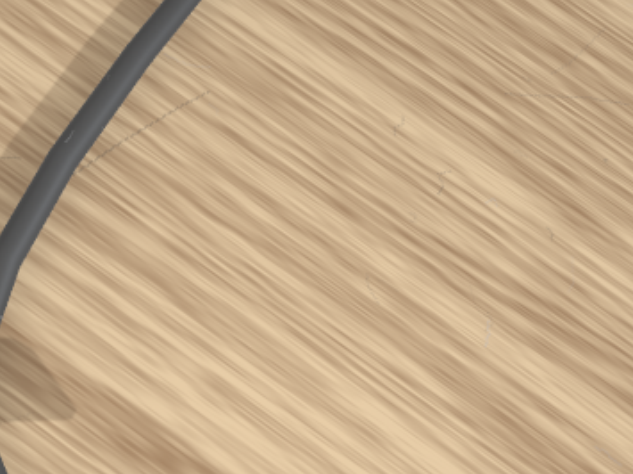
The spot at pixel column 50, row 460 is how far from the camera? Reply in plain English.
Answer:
The distance from the camera to the spot at pixel column 50, row 460 is 15 centimetres.
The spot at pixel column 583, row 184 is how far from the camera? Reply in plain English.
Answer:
The distance from the camera to the spot at pixel column 583, row 184 is 21 centimetres.
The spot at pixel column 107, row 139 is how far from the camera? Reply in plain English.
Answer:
The distance from the camera to the spot at pixel column 107, row 139 is 17 centimetres.
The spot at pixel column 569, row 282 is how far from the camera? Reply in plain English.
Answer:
The distance from the camera to the spot at pixel column 569, row 282 is 19 centimetres.
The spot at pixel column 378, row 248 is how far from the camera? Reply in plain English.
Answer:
The distance from the camera to the spot at pixel column 378, row 248 is 18 centimetres.
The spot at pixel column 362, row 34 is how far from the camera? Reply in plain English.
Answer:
The distance from the camera to the spot at pixel column 362, row 34 is 20 centimetres.
